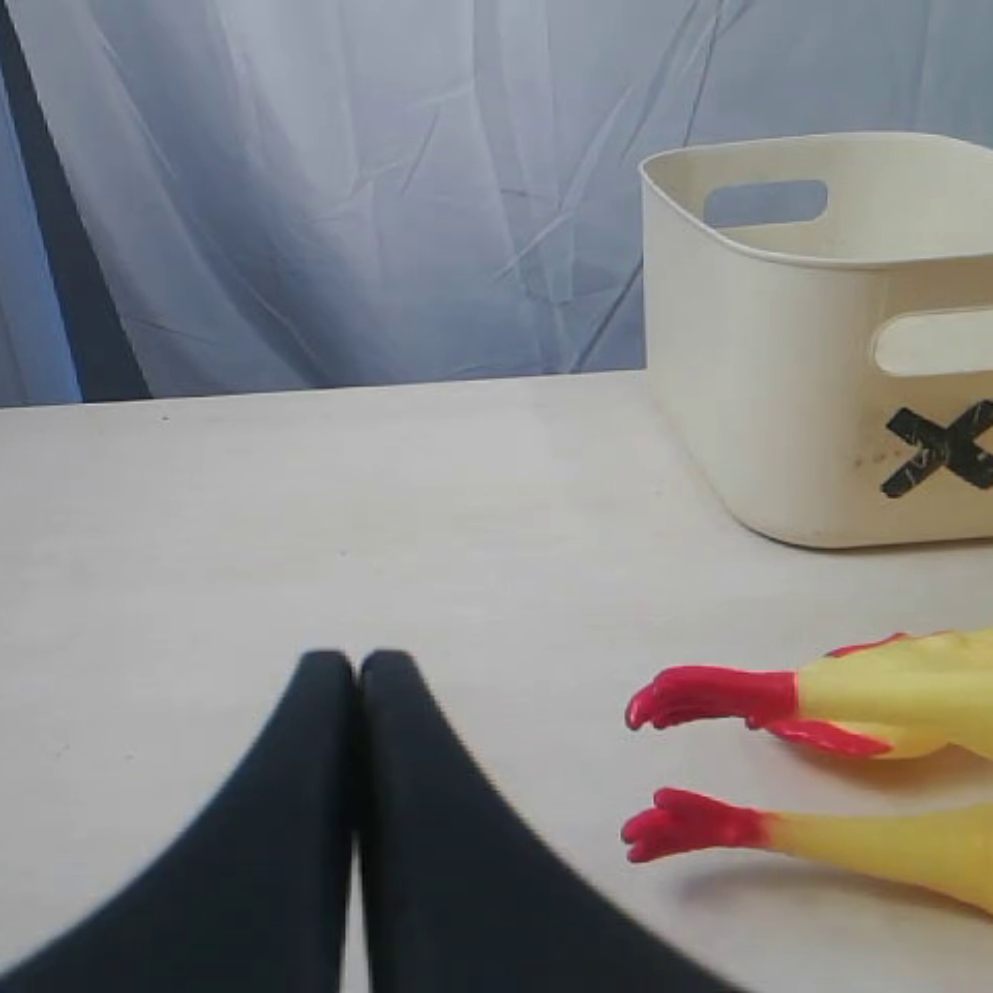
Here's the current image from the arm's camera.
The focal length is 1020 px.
- Sideways distance, fingertips to the rubber chicken @ [896, 698] in centimetres? A rough figure will do.
- 19 centimeters right
- How far does the hand need to go straight ahead to be even with the rubber chicken @ [896, 698] in centimetres? A rough figure will do.
- 20 centimeters
